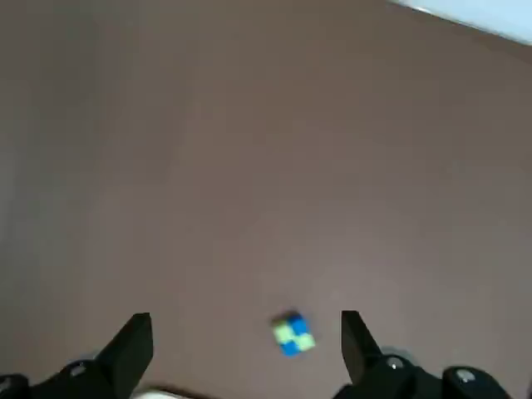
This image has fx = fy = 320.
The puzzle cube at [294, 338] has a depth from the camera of 43.2 cm.
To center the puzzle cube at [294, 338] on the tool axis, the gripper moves 4.5 cm right and 16.2 cm down.
